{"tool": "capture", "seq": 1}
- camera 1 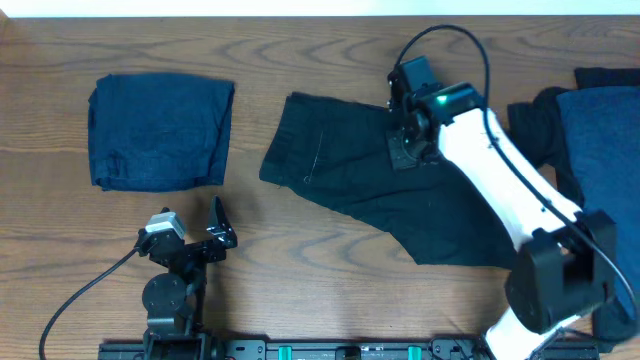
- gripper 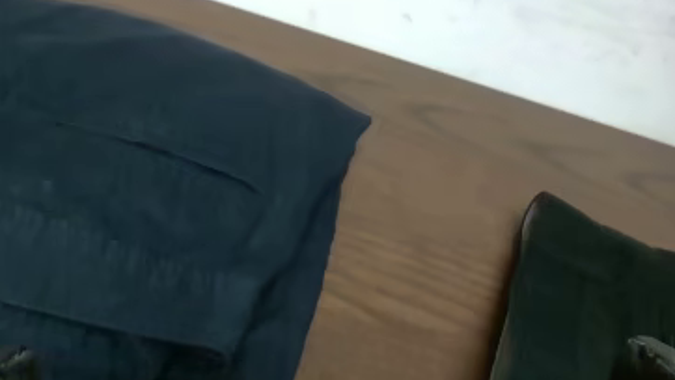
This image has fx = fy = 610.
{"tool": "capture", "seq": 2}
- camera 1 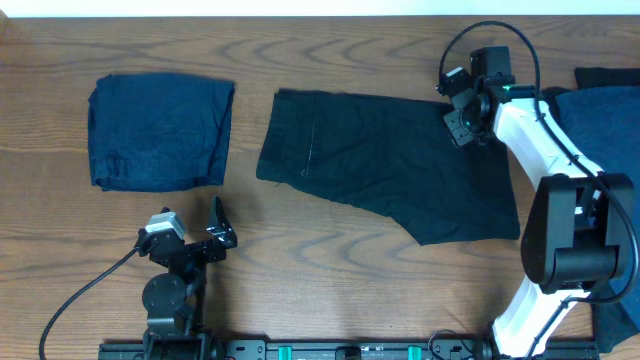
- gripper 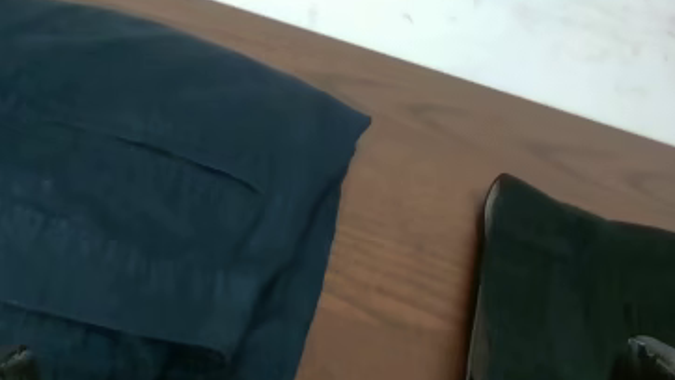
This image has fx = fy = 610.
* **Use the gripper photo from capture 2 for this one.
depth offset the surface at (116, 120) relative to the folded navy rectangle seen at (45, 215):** 46 millimetres.
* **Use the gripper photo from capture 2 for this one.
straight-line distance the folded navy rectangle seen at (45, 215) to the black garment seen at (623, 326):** 308 millimetres.
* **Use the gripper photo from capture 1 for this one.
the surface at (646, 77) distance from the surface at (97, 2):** 511 millimetres.
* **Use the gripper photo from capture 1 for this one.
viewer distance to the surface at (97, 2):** 514 millimetres.
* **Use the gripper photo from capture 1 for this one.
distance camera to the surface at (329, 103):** 402 millimetres.
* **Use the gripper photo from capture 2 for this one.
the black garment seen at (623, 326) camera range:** 347 millimetres.
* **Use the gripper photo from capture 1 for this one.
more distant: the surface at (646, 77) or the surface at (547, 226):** The surface at (646, 77).
